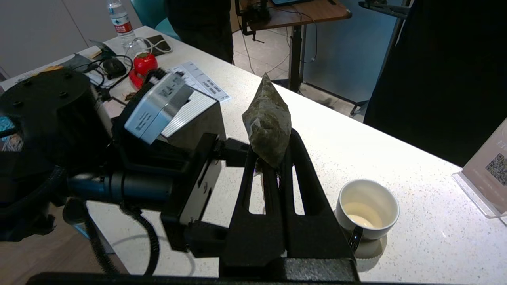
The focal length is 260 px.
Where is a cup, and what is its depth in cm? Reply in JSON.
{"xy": [366, 212], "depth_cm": 43.5}
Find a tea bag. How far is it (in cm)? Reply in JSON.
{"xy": [266, 115], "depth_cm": 9.8}
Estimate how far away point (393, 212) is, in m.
0.390
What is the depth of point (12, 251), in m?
1.423
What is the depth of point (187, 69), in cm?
91.5
